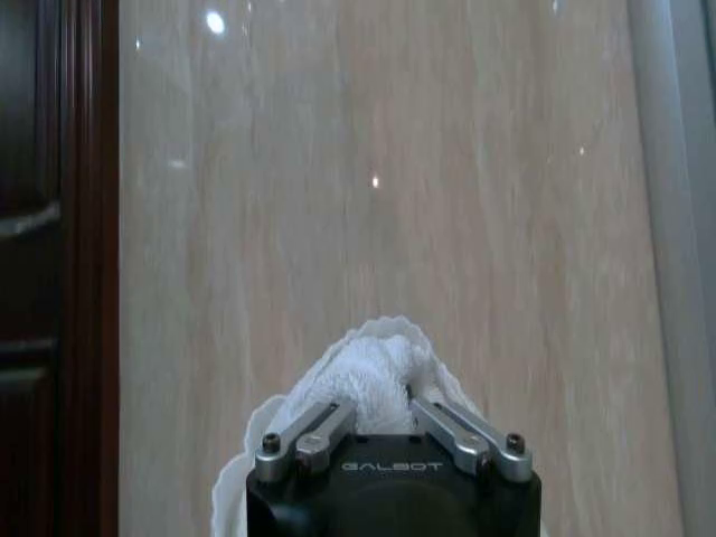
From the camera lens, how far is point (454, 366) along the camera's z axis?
0.969 feet

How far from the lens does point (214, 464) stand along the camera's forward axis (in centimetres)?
31.7

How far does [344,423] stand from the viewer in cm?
14.8
